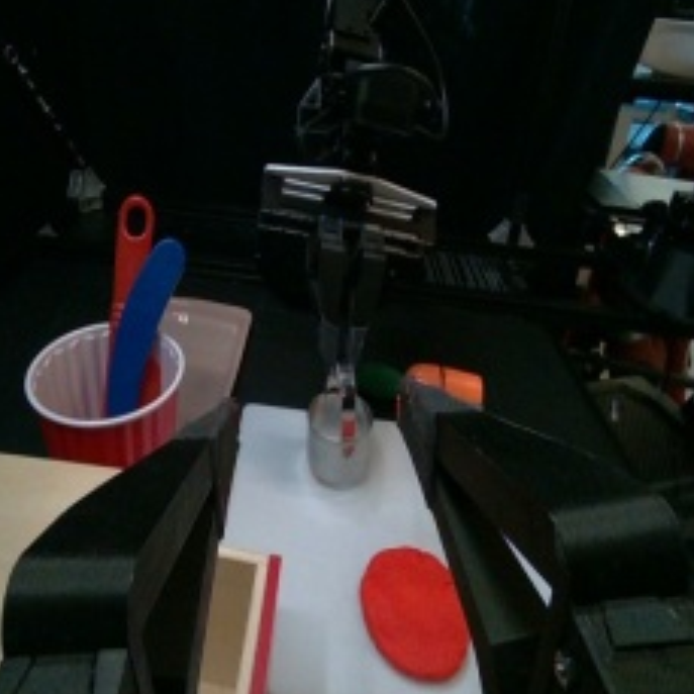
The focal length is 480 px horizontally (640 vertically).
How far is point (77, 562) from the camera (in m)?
0.063
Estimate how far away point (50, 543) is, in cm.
6.6
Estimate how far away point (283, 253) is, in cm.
63.4
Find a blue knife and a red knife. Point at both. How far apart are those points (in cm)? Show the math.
Blue knife: pixel (146, 307), depth ~ 33.3 cm
Red knife: pixel (125, 253), depth ~ 33.9 cm
Difference across the image ~ 3.4 cm
Depth difference = 33.9 - 33.3 = 0.6 cm
Distance = sqrt(difference across the image**2 + depth difference**2) = sqrt(3.4**2 + 0.6**2) = 3.5 cm
